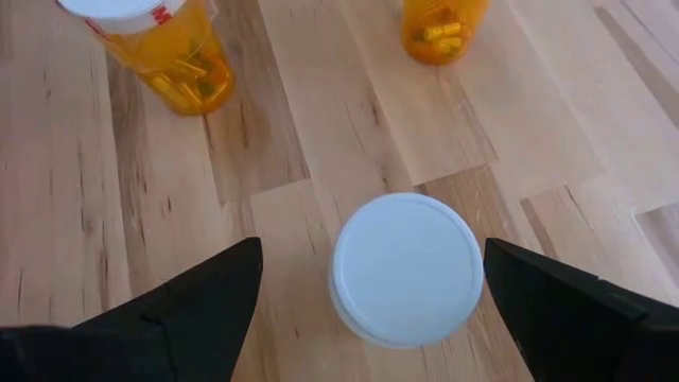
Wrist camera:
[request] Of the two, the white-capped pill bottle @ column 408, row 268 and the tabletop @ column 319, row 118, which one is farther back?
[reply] the tabletop
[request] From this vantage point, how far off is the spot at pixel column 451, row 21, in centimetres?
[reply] 16.1 cm
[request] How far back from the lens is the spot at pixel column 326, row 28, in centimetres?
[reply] 19.0 cm
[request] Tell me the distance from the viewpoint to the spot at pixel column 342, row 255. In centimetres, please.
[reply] 8.1 cm
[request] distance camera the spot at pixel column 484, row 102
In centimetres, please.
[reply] 17.4 cm
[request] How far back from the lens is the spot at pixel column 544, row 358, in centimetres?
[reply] 7.9 cm
